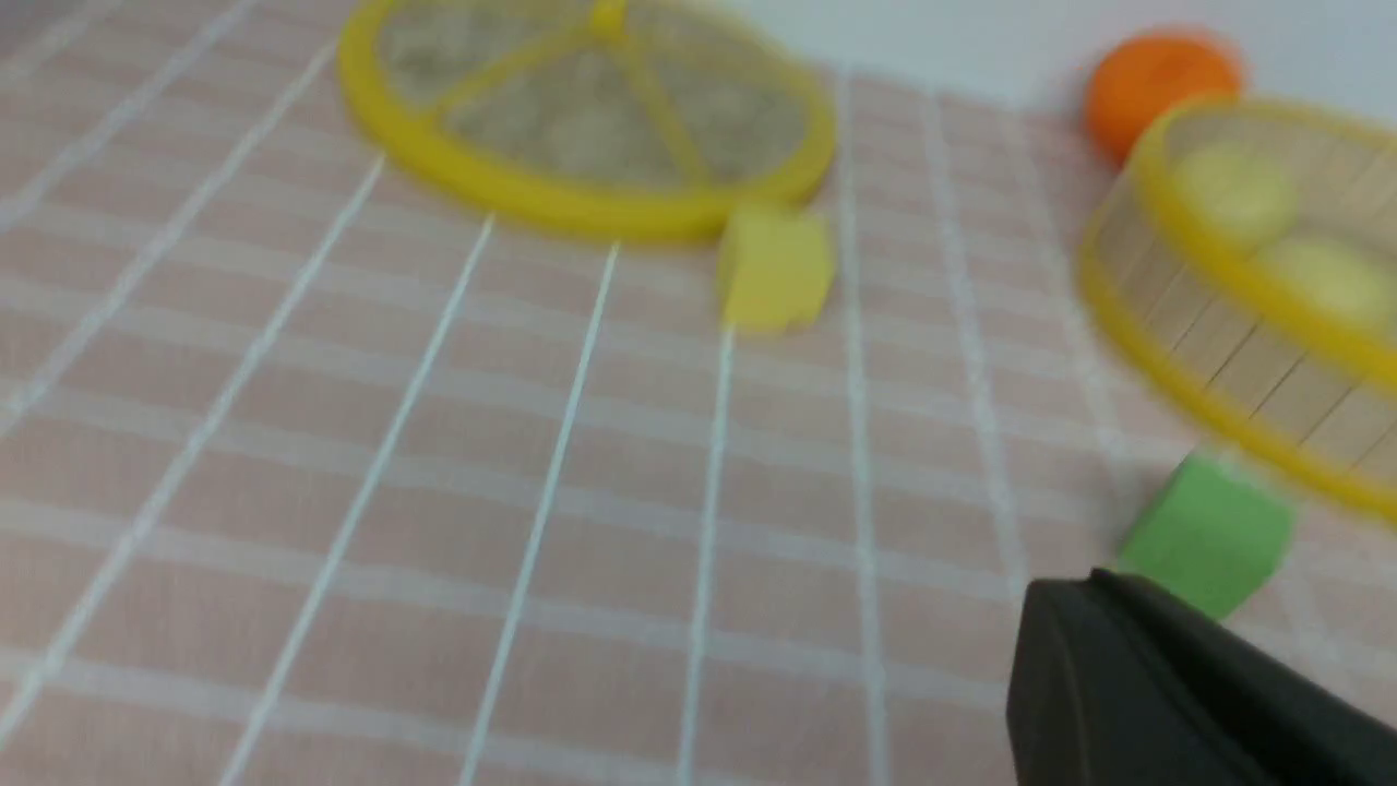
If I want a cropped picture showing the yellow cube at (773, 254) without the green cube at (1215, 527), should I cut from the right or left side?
right
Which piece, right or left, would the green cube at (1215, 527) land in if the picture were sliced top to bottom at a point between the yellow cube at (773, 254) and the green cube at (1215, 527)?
right
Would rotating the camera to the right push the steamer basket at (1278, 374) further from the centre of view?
no
